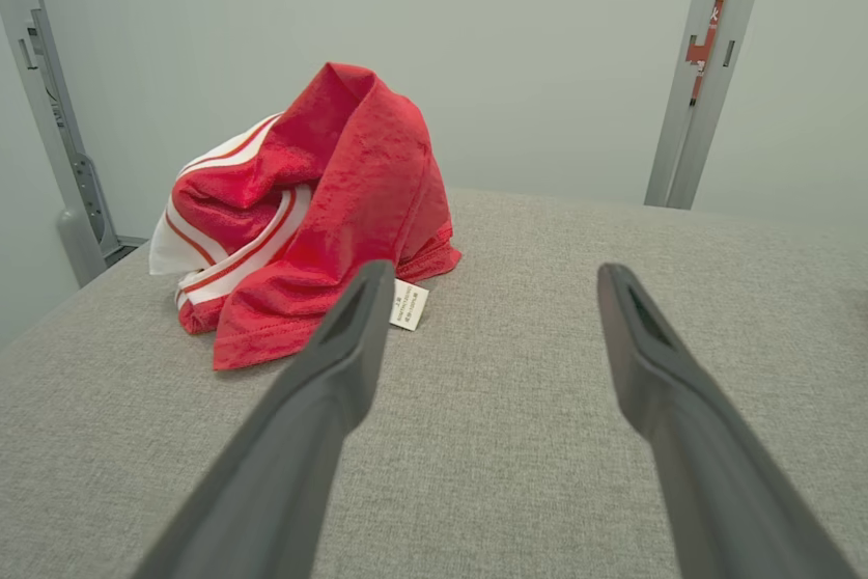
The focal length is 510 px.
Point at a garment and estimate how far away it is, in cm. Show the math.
Location: (251, 222)
Opposite edges: (182, 276), (430, 145)
Size in the image = sqrt((430 - 182)**2 + (276 - 145)**2) = 280 px
Actual size ~ 16.6 cm
Depth = focal length * actual size / size in the image = 510 * 16.6 / 280 = 30.2 cm
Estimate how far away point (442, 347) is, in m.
0.292
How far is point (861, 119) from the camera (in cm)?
71.4
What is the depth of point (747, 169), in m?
0.768
